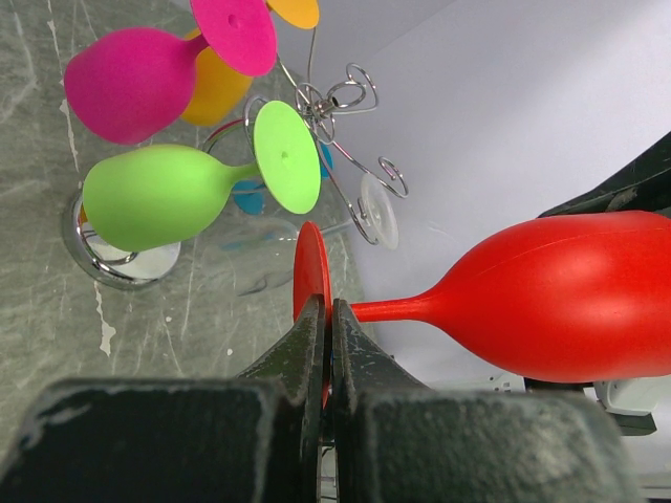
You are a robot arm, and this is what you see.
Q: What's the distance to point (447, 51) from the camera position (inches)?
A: ~35.0 inches.
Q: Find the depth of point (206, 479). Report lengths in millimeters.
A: ~29 millimeters.
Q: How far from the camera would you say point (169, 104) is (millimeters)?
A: ~324 millimeters.
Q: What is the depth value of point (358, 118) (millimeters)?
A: ~1013 millimeters.
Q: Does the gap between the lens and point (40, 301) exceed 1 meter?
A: No.
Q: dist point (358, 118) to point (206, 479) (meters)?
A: ~1.047 meters.
